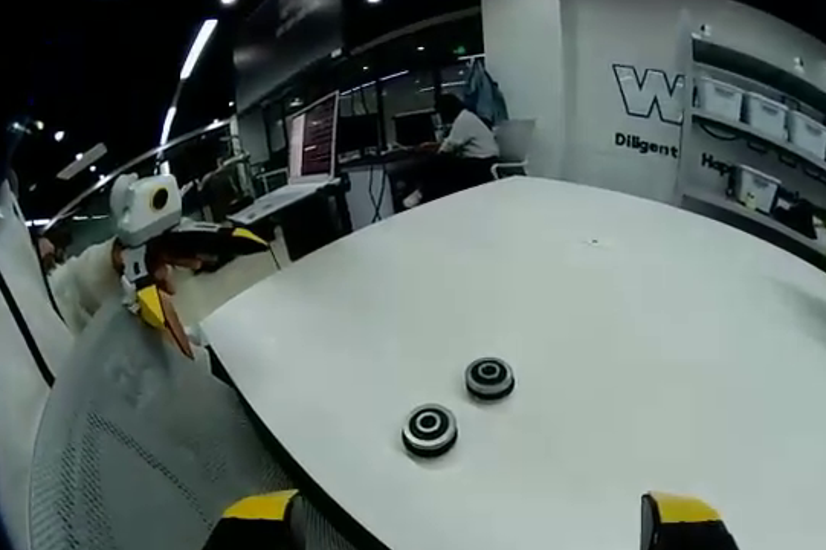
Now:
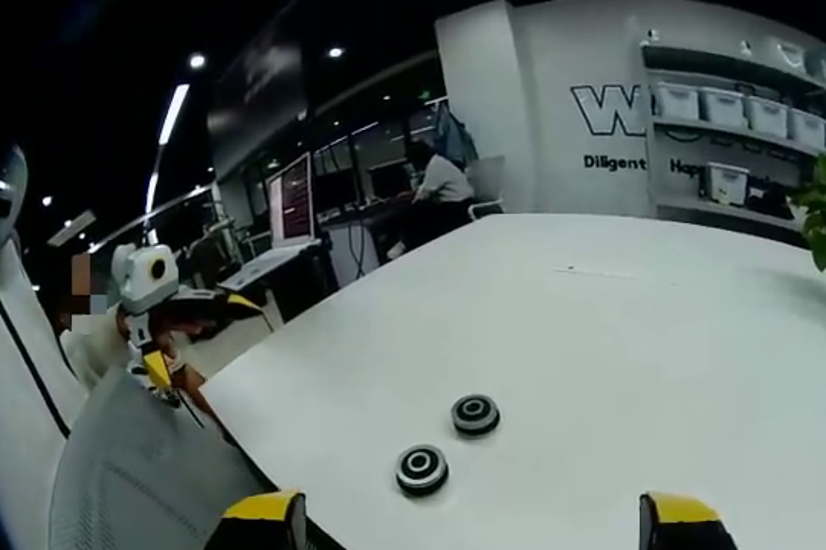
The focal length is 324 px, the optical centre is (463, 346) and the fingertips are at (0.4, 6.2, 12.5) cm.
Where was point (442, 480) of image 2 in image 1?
[450, 444]
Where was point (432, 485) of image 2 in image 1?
[440, 448]
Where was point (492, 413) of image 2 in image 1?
[507, 379]
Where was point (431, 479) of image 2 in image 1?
[439, 442]
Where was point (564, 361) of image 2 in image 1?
[582, 335]
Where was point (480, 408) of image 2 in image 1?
[496, 372]
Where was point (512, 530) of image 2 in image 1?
[518, 506]
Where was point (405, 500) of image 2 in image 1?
[410, 461]
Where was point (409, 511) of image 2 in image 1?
[414, 473]
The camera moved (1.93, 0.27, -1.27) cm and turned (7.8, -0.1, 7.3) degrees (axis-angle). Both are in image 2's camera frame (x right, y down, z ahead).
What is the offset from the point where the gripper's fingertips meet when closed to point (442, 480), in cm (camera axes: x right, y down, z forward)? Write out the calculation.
In image 1: (450, 444)
Lens distortion: too large to triangulate
Depth ~ 24.2 cm
Right of the camera ~ -1.7 cm
Down from the camera ~ 10.7 cm
Offset = (right, down, depth) - fingertips = (-1.7, 10.7, 24.2) - (0.4, 6.2, 12.5) = (-2.1, 4.5, 11.7) cm
Would the fingertips close on that exact spot? no
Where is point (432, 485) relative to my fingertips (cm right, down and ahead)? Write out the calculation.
In image 1: (440, 448)
Lens distortion: too large to triangulate
Depth ~ 23.6 cm
Right of the camera ~ -2.4 cm
Down from the camera ~ 10.8 cm
Offset = (right, down, depth) - fingertips = (-2.4, 10.8, 23.6) - (0.4, 6.2, 12.5) = (-2.8, 4.6, 11.1) cm
Would the fingertips close on that exact spot? no
